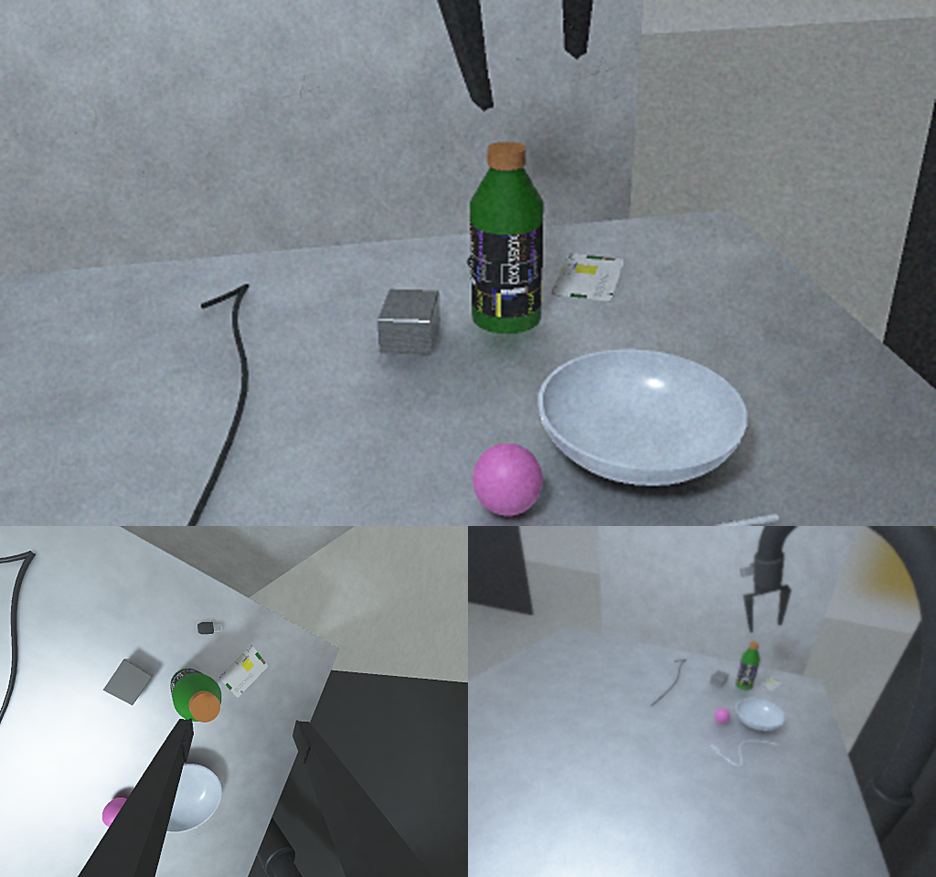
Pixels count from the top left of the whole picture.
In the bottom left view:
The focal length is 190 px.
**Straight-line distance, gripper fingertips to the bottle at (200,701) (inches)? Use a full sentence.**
The distance from the fingertips to the bottle at (200,701) is 2.3 inches.

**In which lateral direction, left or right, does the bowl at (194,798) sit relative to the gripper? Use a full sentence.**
Relative to the end effector, the bowl at (194,798) falls on the left.

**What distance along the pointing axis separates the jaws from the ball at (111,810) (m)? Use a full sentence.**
The fingertips would come level with the ball at (111,810) after a forward move of 0.047 metres.

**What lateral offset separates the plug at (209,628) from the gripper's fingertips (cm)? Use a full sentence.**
The horizontal offset in the image from the tool tip to the plug at (209,628) is 4.7 centimetres left.

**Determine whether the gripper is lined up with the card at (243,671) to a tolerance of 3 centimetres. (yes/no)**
No.

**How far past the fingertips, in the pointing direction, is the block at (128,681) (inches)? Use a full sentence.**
In the gripper's forward direction, the gap from the tips to the block at (128,681) measures 5.0 inches.

